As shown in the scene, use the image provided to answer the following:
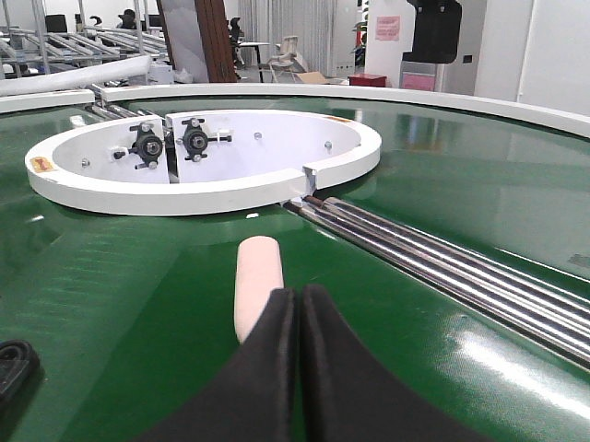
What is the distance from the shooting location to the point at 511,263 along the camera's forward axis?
50.5 centimetres

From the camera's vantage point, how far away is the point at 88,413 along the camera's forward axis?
0.311 meters

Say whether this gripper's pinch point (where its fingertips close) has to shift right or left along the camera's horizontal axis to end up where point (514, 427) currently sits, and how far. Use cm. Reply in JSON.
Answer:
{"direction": "right", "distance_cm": 14.1}

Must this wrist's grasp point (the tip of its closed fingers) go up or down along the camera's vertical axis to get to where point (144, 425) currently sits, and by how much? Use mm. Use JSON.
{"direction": "down", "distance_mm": 116}

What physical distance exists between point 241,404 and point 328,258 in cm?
44.9

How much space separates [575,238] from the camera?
569 mm

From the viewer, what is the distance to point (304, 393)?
0.105 meters

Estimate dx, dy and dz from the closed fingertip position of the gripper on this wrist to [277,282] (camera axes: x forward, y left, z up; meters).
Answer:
(0.240, 0.017, -0.031)

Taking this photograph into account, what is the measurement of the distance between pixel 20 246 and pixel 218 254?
23.6 cm

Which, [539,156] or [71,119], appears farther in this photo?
[71,119]

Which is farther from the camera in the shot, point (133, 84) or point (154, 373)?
point (133, 84)

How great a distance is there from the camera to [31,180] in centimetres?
68.4

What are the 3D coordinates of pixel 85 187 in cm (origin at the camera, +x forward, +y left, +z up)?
(61.1, 28.4, 2.3)

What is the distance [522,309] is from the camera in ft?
1.390

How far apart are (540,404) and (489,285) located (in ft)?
0.507

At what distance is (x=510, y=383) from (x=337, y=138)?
0.734m

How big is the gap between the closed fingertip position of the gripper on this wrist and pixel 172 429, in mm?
62

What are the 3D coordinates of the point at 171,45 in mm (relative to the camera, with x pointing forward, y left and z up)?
(2246, 619, 783)

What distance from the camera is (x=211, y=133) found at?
112.1 cm

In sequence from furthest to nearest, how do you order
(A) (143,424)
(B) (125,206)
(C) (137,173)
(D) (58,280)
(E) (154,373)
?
(C) (137,173) > (B) (125,206) > (D) (58,280) > (E) (154,373) > (A) (143,424)

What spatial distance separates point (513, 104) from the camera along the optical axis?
1289mm

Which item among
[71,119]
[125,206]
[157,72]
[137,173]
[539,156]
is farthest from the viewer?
[157,72]

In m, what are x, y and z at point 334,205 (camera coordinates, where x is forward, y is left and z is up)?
(0.661, -0.052, -0.001)

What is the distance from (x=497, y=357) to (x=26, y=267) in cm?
47.0

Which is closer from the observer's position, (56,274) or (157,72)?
(56,274)

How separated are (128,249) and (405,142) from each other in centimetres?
68.5

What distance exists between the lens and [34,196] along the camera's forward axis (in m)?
0.681
